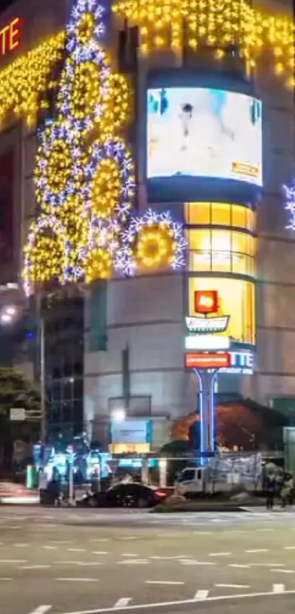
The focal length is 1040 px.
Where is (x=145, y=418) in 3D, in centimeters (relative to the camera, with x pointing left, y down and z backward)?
(14, 710, -6625)

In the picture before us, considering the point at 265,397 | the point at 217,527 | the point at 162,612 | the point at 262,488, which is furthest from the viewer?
the point at 265,397

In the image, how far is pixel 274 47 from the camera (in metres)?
70.2

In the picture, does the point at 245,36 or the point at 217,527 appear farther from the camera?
the point at 245,36

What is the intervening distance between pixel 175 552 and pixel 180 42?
51.6m

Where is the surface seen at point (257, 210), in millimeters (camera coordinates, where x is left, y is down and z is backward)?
(-7297, -6397, -69250)

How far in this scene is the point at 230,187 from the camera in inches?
2633

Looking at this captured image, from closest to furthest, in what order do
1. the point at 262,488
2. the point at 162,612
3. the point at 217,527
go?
1. the point at 162,612
2. the point at 217,527
3. the point at 262,488

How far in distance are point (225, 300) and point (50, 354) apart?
49.4 ft

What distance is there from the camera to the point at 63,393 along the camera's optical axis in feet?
239

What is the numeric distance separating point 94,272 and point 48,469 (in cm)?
1585

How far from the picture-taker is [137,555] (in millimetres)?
20969

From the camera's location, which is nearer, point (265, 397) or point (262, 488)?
point (262, 488)

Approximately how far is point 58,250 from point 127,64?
513 inches

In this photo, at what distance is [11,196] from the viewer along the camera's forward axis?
7994cm

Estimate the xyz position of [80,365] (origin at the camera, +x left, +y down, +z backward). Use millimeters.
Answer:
(4498, 3979, -70375)

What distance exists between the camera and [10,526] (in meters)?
31.5

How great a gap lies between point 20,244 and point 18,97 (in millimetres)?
10857

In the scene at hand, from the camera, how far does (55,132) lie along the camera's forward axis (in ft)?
232

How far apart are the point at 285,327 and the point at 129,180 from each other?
14.1m

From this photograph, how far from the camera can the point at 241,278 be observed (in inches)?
2640

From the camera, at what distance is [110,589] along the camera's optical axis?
1536 cm

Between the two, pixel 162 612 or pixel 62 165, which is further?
pixel 62 165
